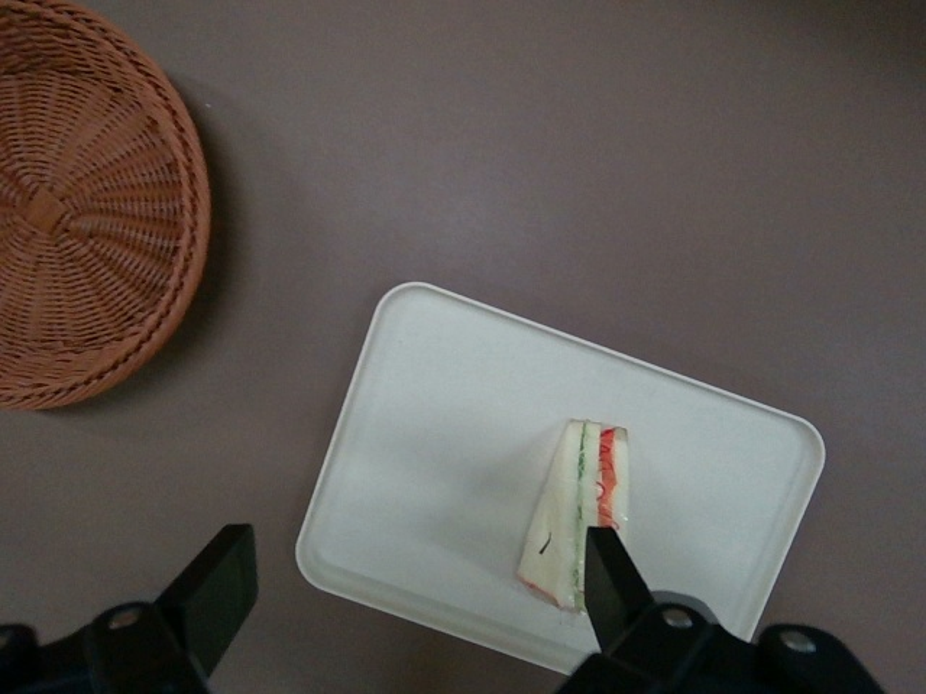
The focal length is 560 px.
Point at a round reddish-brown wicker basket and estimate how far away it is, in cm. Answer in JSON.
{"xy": [104, 187], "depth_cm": 42.9}
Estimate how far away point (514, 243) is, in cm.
44.5
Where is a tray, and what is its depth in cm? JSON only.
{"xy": [465, 393], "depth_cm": 45.3}
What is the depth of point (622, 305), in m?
0.45
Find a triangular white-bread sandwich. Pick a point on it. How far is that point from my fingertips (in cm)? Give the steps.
Where the fingertips would meet: pixel (425, 534), depth ≈ 16.3 cm
Triangular white-bread sandwich: pixel (586, 487), depth ≈ 41.1 cm
Forward = object depth − fingertip depth = 41.1 − 16.3 = 24.8 cm
Right of the fingertips ≈ 10.0 cm
Down from the fingertips ≈ 4.5 cm
Total distance = √(forward² + right² + down²) = √(24.8² + 10.0² + 4.5²) = 27.1 cm
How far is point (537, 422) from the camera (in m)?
0.45
